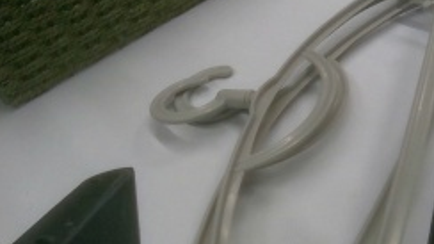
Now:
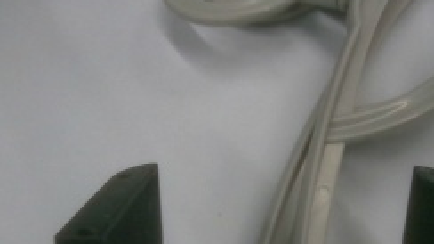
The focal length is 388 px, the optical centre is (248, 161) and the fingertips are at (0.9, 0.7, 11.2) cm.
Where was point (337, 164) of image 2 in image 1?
[240, 180]
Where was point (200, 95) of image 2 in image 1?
[171, 164]
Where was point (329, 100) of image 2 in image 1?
[236, 149]
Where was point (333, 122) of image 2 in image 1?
[238, 161]
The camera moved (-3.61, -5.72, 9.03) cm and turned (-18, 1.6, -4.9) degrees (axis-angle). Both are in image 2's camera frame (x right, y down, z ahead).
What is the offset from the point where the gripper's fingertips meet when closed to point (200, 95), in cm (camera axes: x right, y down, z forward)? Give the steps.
Match in image 1: (171, 164)
Lens distortion: small
With the camera's turn undone = (171, 164) rotated by (18, -1.6, 4.9) degrees = (161, 30)
Shift in y = 30 - 95 = -65 px
Pixels from centre = 30 - 161 = -131 px
Depth = (focal length * move down - pixels from centre * move ahead) / shift = (388 * (-5.72) - (-131) * 9.03) / (-65) = (-2219.36 - (-1182.93)) / (-65) = -1036.43 / (-65) = 15.9 cm
Right of the camera = (x - centre x) * depth / focal length = (200 - 248) * 15.9 / 388 = -2.0 cm
Down from the camera = (y - centre y) * depth / focal length = (95 - 161) * 15.9 / 388 = -2.7 cm
Offset = (right, down, depth) - fingertips = (-2.0, -2.7, 15.9) - (0.9, 0.7, 11.2) = (-2.9, -3.4, 4.7) cm
Between the fingers? no
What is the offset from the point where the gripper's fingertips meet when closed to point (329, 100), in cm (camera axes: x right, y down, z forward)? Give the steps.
Match in image 1: (236, 149)
Lens distortion: small
With the camera's turn undone = (236, 149) rotated by (18, -1.6, 4.9) degrees = (231, 20)
Shift in x = 231 - 329 = -98 px
Pixels from centre = 231 - 248 = -17 px
Depth = (focal length * move right - pixels from centre * move ahead) / shift = (388 * (-3.61) - (-17) * 9.03) / (-98) = (-1400.68 - (-153.51)) / (-98) = -1247.17 / (-98) = 12.7 cm
Right of the camera = (x - centre x) * depth / focal length = (329 - 248) * 12.7 / 388 = 2.7 cm
Down from the camera = (y - centre y) * depth / focal length = (100 - 161) * 12.7 / 388 = -2.0 cm
Offset = (right, down, depth) - fingertips = (2.7, -2.0, 12.7) - (0.9, 0.7, 11.2) = (1.8, -2.7, 1.5) cm
Between the fingers? no
